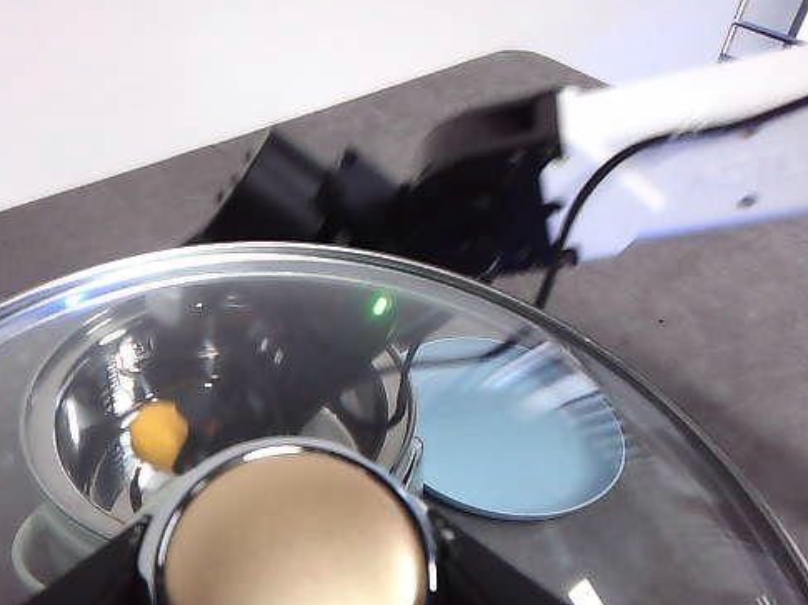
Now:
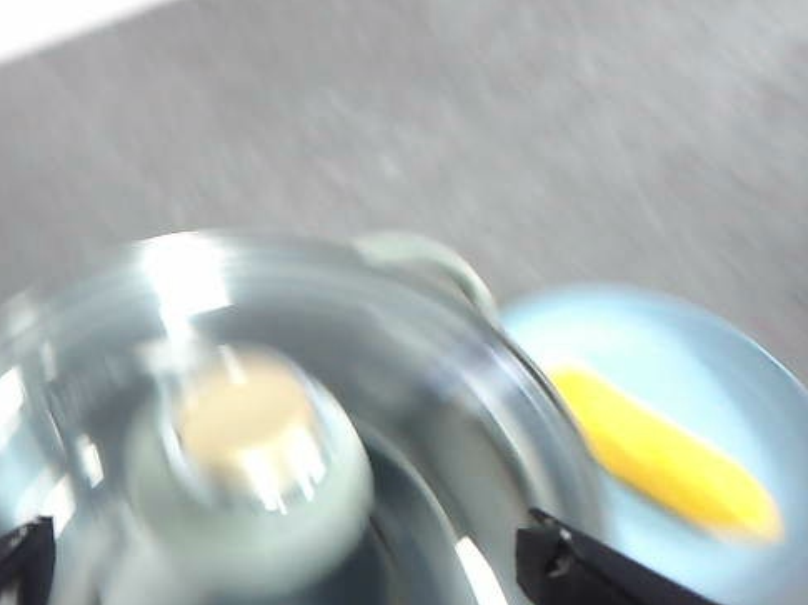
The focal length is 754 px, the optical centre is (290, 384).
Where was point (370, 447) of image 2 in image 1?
[303, 397]
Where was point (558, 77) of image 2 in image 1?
hidden
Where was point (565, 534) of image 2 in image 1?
on the gripper
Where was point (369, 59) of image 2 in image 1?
hidden
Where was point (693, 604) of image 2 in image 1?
on the gripper
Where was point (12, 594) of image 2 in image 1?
on the gripper
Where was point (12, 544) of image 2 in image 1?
on the gripper
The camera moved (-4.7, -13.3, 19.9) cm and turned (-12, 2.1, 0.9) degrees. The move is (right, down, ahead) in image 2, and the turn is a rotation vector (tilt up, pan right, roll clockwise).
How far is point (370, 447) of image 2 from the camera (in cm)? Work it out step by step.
Match in image 1: (303, 397)
Lens distortion: small
With the camera's turn undone = (303, 397) rotated by (12, -2.1, -0.9) degrees = (274, 237)
Parallax in y = 237 - 447 = -210 px
Pixels from centre = 237 - 384 = -147 px
Depth = (focal length × move down - pixels from centre × move ahead) / parallax = (754 × (-13.3) - (-147) × 19.9) / (-210) = (-10028.2 - (-2925.3)) / (-210) = -7102.9 / (-210) = 33.8 cm
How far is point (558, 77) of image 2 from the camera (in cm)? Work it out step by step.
Match in image 1: hidden, so can't triangulate
Estimated depth ≈ 60.3 cm
